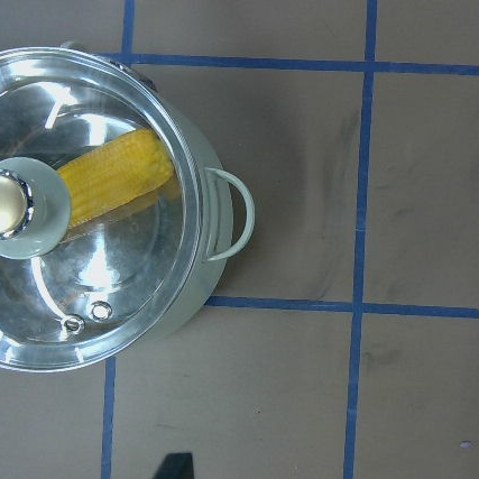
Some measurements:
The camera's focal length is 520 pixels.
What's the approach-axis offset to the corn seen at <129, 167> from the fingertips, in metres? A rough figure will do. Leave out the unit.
0.27

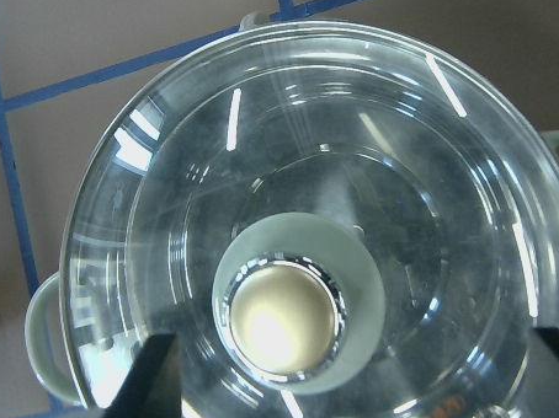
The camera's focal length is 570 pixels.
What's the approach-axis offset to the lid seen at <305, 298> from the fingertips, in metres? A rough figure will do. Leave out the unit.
0.04

